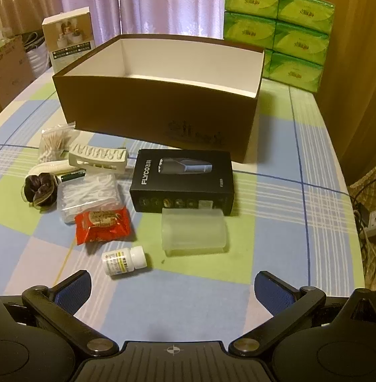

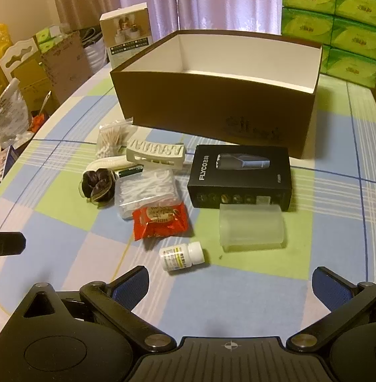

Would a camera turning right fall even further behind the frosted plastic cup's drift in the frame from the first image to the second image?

no

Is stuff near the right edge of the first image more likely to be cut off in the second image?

yes

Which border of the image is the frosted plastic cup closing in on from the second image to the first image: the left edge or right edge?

left edge

